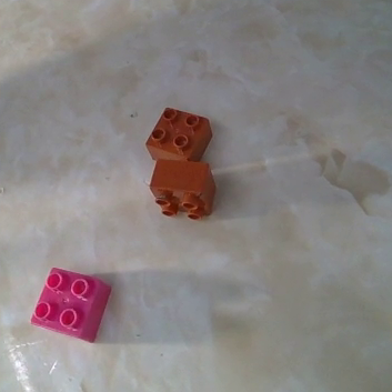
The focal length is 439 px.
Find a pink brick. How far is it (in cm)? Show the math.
Pixel: (71, 301)
Edges: (41, 293), (103, 312)
Size in the image = sqrt((103 - 41)^2 + (312 - 293)^2) = 65 px
Physical size ≈ 3.6 cm
Distance from the camera = focal length * physical size / size in the image = 439 * 3.6 / 65 = 24.3 cm
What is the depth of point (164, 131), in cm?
27.6
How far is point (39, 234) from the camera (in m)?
0.283
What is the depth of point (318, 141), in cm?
27.7
